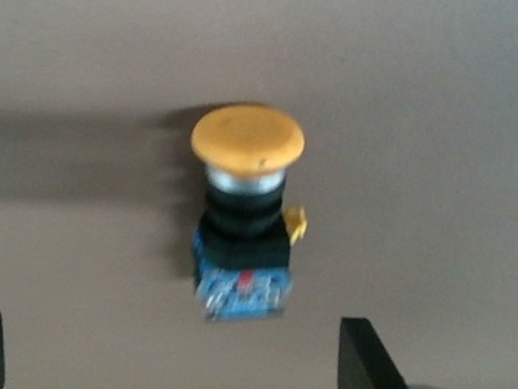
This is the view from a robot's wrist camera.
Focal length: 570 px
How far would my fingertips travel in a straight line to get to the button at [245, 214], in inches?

2.3 inches

